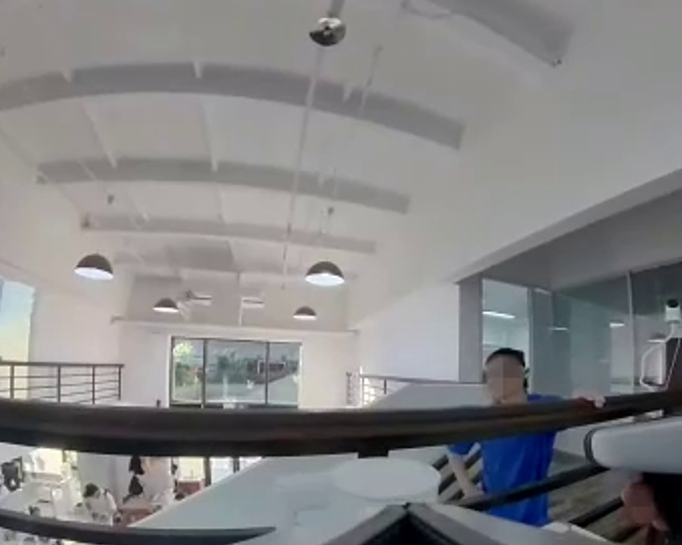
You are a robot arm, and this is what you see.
(1) How far away does the surface at (423, 87) sit from the point where this was shot?
(A) 5.75 m
(B) 8.19 m
(C) 2.84 m
(D) 4.04 m
Solution: (C)
(2) How much further from the camera does the surface at (218, 135) appear to be than the surface at (660, 358)?
(A) 1.61 m
(B) 2.30 m
Solution: (A)
(3) Identify whichever of the surface at (562, 515) and the surface at (387, 179) lies farther from the camera.
(A) the surface at (387, 179)
(B) the surface at (562, 515)
Solution: (A)
(4) In terms of depth, which comes first from the camera: the surface at (516, 312) or the surface at (343, 437)?
(A) the surface at (343, 437)
(B) the surface at (516, 312)
Solution: (A)
